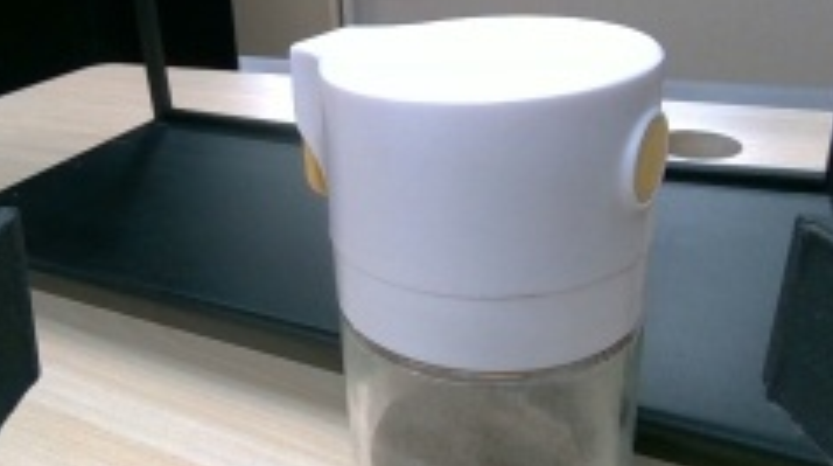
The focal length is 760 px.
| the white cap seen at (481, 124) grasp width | 5.5 centimeters |
